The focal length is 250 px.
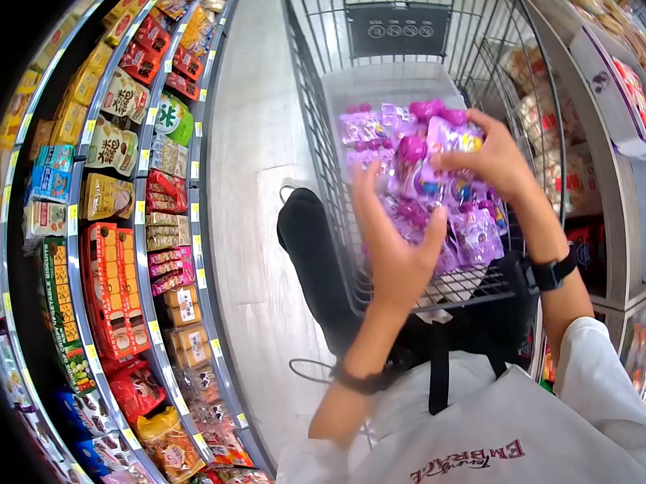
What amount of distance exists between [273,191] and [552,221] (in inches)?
41.30

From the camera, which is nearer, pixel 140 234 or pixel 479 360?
pixel 479 360

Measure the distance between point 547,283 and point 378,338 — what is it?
0.710 ft

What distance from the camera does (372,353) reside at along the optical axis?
0.813 ft

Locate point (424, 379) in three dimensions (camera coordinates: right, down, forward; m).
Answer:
(0.165, 0.234, 0.349)

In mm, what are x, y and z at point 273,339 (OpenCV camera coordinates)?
(-250, 463, 1122)

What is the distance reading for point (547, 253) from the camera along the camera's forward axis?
0.639 feet

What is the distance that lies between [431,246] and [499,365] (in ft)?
1.033

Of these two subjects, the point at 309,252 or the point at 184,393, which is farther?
the point at 184,393

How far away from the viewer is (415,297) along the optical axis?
0.763 ft

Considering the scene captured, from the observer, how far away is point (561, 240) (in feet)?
0.593

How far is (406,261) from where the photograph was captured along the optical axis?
224 mm

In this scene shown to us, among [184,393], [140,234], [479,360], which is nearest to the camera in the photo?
[479,360]

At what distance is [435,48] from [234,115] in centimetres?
106.4

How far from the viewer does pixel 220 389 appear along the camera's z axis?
1005 millimetres

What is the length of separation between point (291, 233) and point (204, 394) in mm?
1006

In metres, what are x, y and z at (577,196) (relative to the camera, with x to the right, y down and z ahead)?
(0.648, -0.133, 0.382)

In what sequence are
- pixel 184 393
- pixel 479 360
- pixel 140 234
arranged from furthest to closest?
pixel 184 393
pixel 140 234
pixel 479 360

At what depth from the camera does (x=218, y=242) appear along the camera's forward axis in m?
1.154

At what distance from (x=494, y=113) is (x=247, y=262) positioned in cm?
115.7

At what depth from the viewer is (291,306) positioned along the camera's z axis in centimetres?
110.9

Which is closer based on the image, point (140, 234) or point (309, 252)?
point (309, 252)

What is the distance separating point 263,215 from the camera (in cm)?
110.2
